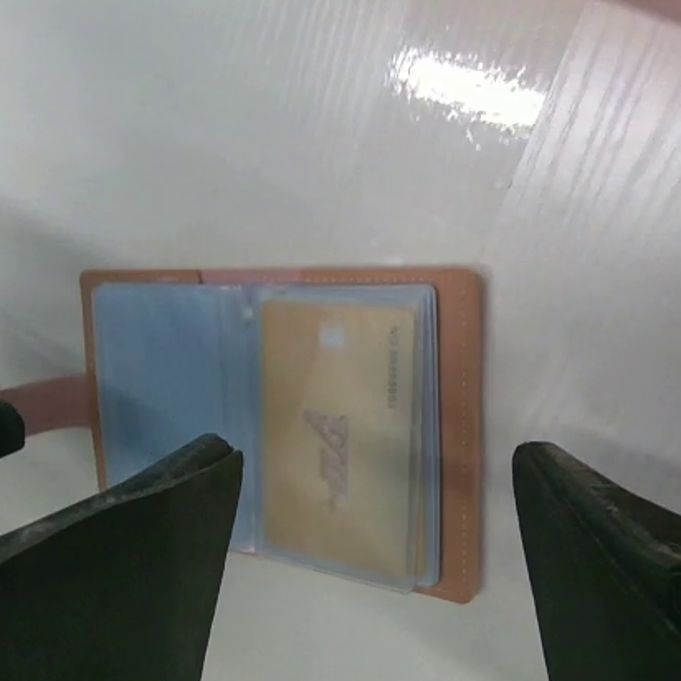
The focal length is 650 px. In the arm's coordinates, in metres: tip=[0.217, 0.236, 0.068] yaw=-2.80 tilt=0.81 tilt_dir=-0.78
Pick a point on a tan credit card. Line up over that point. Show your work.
Tan credit card: at (336, 359)
Where the gripper would land: (447, 409)
Offset right in the image: about -0.037 m
Offset up in the image: about 0.013 m
Image right, in the arm's axes = (cos(yaw), sin(yaw)) = (cos(-2.80), sin(-2.80)) = (-0.942, -0.335)
Image up, in the arm's axes = (-sin(yaw), cos(yaw)) = (0.335, -0.942)
Move = offset right * image right + offset up * image up = -0.037 * (-0.942, -0.335) + 0.013 * (0.335, -0.942) = (0.039, 0.000) m
New position = tip + move = (0.217, 0.236) + (0.039, 0.000) = (0.256, 0.236) m
Distance to move = sqrt(0.039^2 + 0.000^2) = 0.039 m
Lined up already (within 0.02 m)? 0.039 >= 0.02, so no
